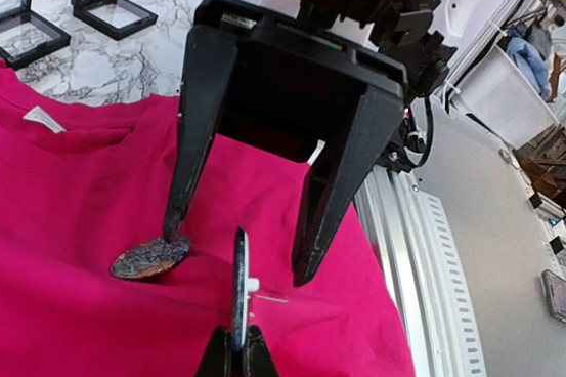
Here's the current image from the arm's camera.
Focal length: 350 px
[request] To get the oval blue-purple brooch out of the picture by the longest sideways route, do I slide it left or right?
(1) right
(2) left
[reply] (1)
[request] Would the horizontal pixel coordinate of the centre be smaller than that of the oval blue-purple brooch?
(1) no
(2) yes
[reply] (1)
